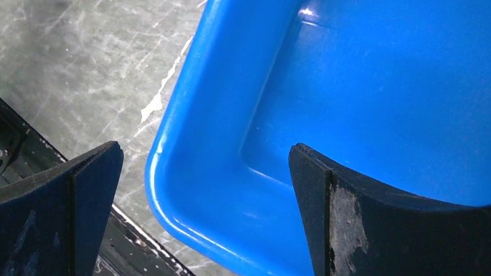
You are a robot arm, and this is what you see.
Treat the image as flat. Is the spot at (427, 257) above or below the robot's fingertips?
Below
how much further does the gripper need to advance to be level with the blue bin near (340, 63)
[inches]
5.4 in
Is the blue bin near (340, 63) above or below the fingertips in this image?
Above
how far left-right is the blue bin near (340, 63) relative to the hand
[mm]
Right 125 mm
